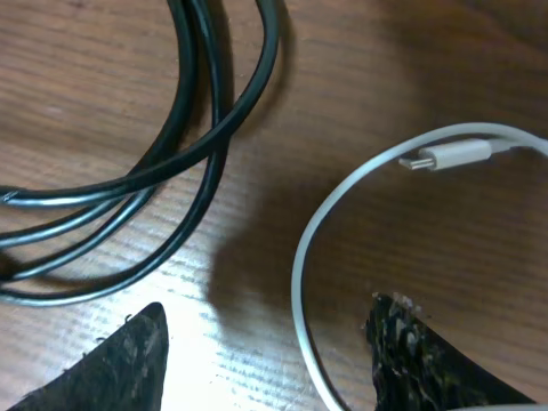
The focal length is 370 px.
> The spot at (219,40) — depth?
Around 11.9 centimeters
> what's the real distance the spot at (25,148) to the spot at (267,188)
Around 8.3 centimeters
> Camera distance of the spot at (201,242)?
Around 12.0 centimeters
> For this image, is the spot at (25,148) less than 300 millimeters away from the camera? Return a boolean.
True
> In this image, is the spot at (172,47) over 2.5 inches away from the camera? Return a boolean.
True
